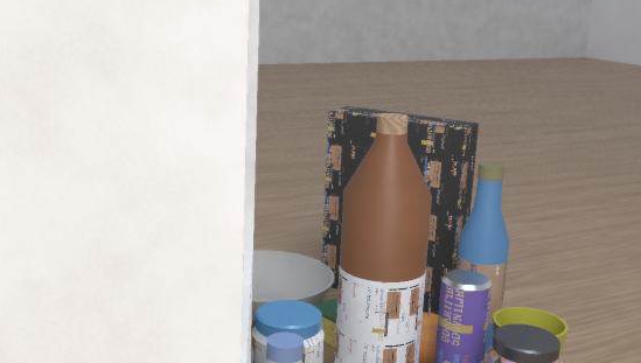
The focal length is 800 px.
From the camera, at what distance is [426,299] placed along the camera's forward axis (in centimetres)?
108.8

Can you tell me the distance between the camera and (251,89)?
1.777 feet

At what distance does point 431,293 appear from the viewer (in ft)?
3.551

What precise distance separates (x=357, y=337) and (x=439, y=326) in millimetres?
112

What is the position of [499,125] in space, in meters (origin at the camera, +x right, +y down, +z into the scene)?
(0.558, -0.175, 2.505)

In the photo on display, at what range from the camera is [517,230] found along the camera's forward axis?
57.77 inches

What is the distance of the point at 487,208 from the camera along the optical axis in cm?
94.8

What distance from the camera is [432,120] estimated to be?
3.488 ft

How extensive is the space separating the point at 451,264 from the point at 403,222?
319mm

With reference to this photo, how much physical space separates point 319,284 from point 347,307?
0.987 ft

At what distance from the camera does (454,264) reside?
3.510 ft

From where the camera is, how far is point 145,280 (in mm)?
229

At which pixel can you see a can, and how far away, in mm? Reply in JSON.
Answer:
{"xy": [462, 328], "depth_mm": 844}

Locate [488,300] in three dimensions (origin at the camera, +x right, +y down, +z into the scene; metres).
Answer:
(0.177, 0.126, 0.847)

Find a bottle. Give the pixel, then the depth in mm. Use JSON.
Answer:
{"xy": [381, 272], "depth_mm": 774}

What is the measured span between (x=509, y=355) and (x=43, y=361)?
1.952 feet
